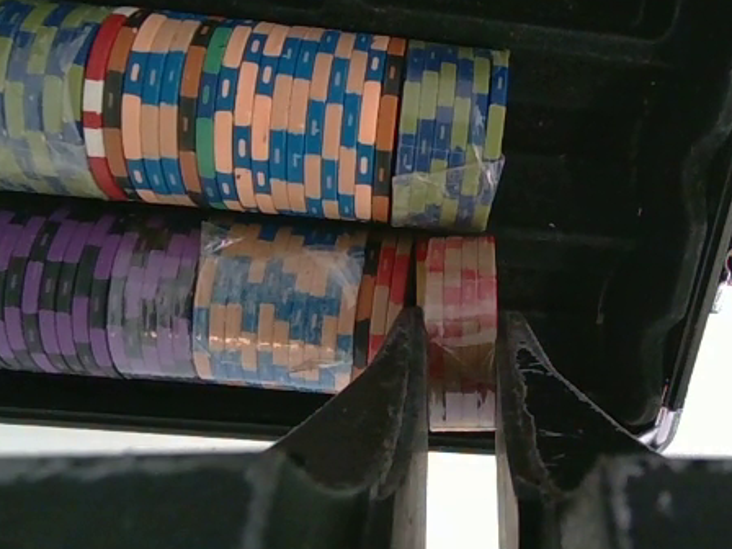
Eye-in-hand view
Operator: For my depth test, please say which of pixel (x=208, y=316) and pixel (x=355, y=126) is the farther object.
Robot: Pixel (x=208, y=316).
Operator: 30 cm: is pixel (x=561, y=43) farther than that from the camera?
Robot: Nope.
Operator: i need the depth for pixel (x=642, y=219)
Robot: 15.7 cm.
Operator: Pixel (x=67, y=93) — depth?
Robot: 13.5 cm.
